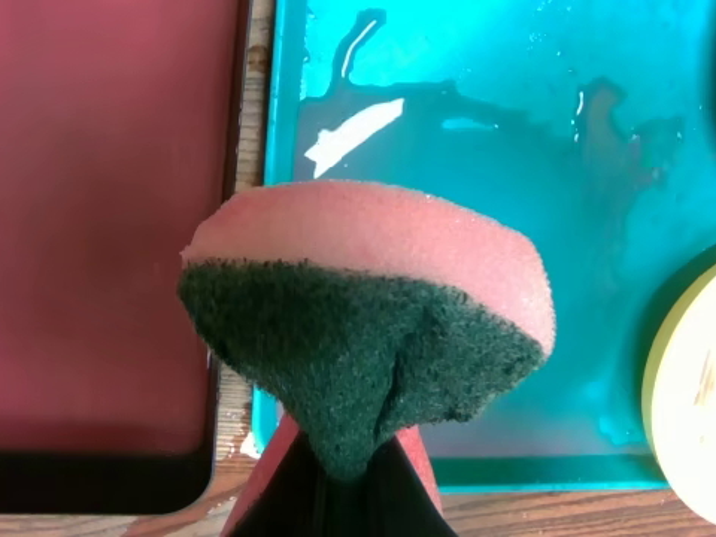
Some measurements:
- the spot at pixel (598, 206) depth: 268 millimetres
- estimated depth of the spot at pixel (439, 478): 286 millimetres
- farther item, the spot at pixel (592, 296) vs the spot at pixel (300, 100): the spot at pixel (592, 296)
